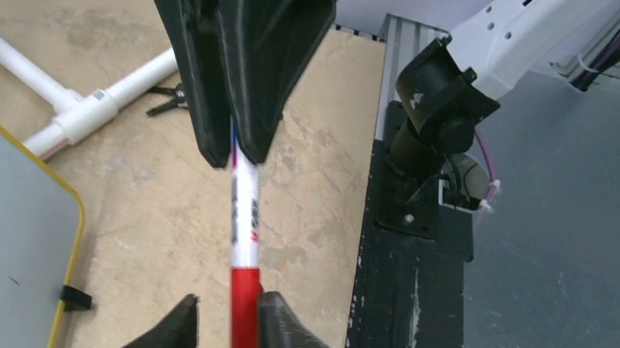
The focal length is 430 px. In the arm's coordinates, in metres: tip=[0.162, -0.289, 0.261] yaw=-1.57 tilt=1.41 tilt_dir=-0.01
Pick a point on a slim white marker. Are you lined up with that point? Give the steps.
Slim white marker: at (243, 221)
Spot straight below the gripper: (233, 298)
Error right in the picture ≈ 0.002 m
Error up in the picture ≈ 0.022 m
Picture right, in the arm's axes = (cos(yaw), sin(yaw)) = (cos(-1.57), sin(-1.57)) = (0.001, -1.000)
Picture up, in the arm's axes = (-sin(yaw), cos(yaw)) = (1.000, 0.001)
Move = error right · picture right + error up · picture up = 0.002 · (0.001, -1.000) + 0.022 · (1.000, 0.001) = (0.022, -0.002) m
Goal = tip + move = (0.162, -0.289) + (0.022, -0.002) = (0.184, -0.291) m
Length of the move = √(0.022² + (-0.002)²) = 0.022 m
Lined up (within 0.02 m)? 0.022 ≥ 0.02, so no
